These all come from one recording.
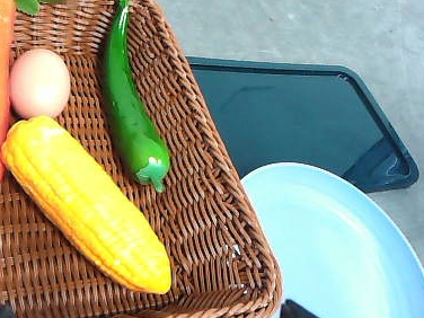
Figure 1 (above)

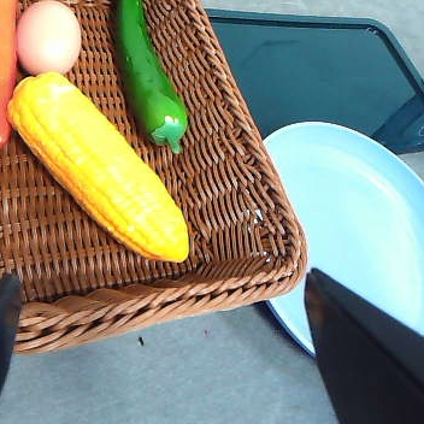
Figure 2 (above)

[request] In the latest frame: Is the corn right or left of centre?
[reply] left
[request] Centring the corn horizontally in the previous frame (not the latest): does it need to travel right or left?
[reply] right
